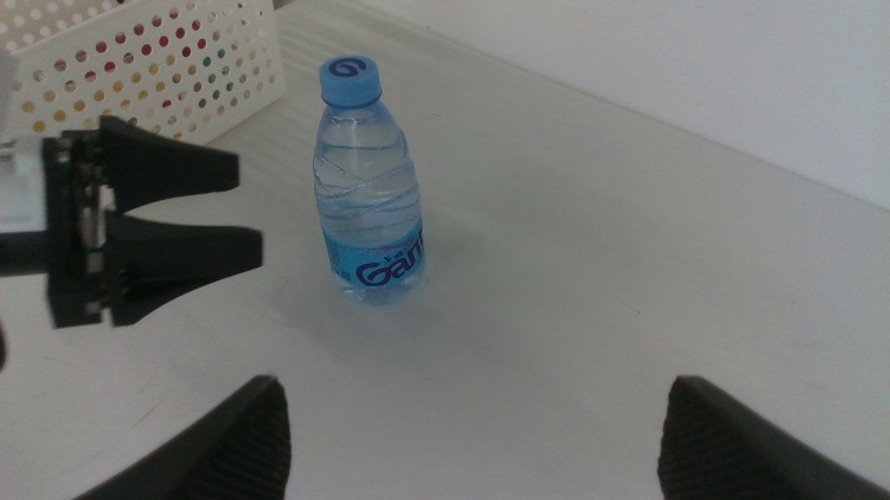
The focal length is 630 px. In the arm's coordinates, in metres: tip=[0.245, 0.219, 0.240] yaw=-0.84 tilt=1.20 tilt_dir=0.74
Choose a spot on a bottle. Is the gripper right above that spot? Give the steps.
Bottle: at (369, 196)
Spot straight below the gripper: below the picture
Error right in the picture ≈ -0.054 m
Error up in the picture ≈ 0.219 m
Picture right, in the arm's axes = (cos(yaw), sin(yaw)) = (cos(-0.84), sin(-0.84)) = (0.667, -0.745)
Picture up, in the arm's axes = (-sin(yaw), cos(yaw)) = (0.745, 0.667)
Move = error right × picture right + error up × picture up = -0.054 × (0.667, -0.745) + 0.219 × (0.745, 0.667) = (0.127, 0.186) m
Target = tip + move = (0.245, 0.219) + (0.127, 0.186) = (0.372, 0.405) m
Length of the move = √(0.127² + 0.186²) = 0.225 m
Lined up (within 0.02 m)? 0.225 ≥ 0.02, so no
